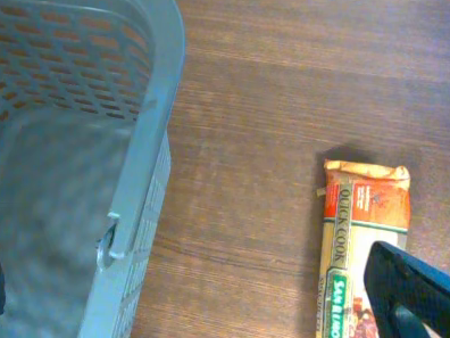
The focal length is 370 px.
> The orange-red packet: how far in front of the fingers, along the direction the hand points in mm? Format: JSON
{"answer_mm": 264}
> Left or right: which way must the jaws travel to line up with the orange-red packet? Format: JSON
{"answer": "right"}
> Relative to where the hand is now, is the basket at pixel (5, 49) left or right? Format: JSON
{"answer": "left"}
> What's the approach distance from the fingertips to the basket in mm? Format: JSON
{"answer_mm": 285}
